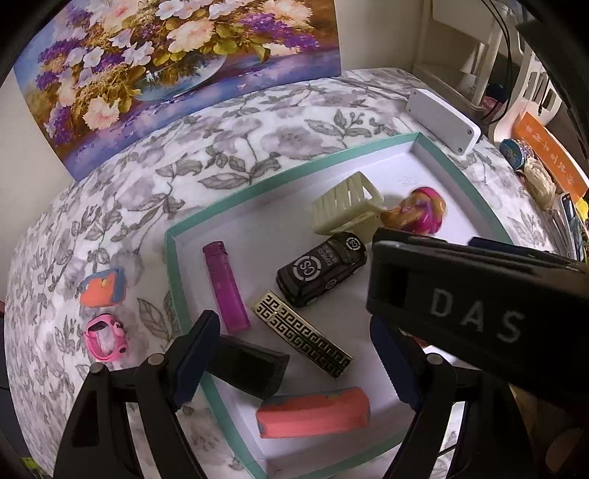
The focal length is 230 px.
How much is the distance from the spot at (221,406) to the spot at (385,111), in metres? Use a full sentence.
The spot at (221,406) and the spot at (385,111) are 0.395 metres apart.
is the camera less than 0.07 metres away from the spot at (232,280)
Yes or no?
no
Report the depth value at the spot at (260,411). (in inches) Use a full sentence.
The spot at (260,411) appears at a camera distance of 4.0 inches.
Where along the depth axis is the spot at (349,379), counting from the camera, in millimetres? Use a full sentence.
The camera sees the spot at (349,379) at a depth of 140 millimetres.
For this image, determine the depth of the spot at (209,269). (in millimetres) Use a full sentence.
The estimated depth of the spot at (209,269) from the camera is 180 millimetres.
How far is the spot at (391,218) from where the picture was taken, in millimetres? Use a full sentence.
The camera sees the spot at (391,218) at a depth of 153 millimetres.
